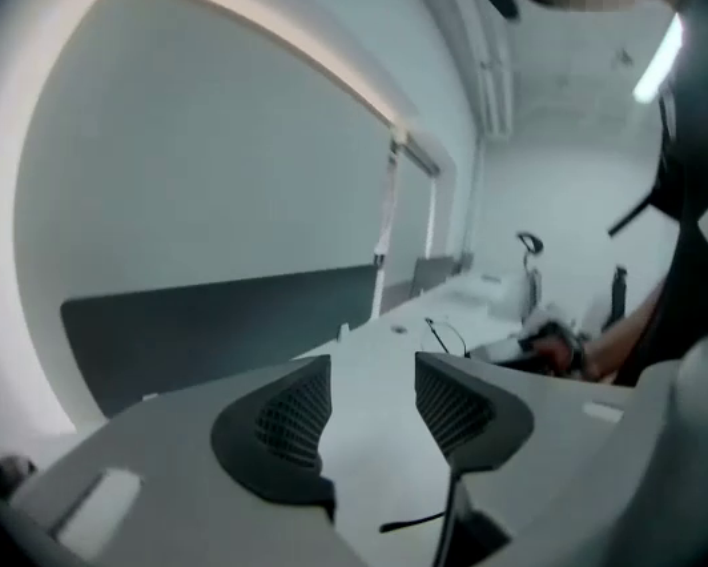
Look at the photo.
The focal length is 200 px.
<question>Tell me if the surface at (262, 156) is nearer to the camera than 0.2 metres. Return a boolean.</question>
<answer>false</answer>
<question>Tell me if the surface at (477, 100) is nearer to the camera than 0.6 metres. Return a boolean.</question>
<answer>false</answer>
<question>Tell me if the surface at (489, 139) is nearer to the camera than 4.1 metres. Return a boolean.</question>
<answer>true</answer>
<question>Tell me if the surface at (518, 226) is nearer to the camera than 4 metres. Return a boolean.</question>
<answer>true</answer>
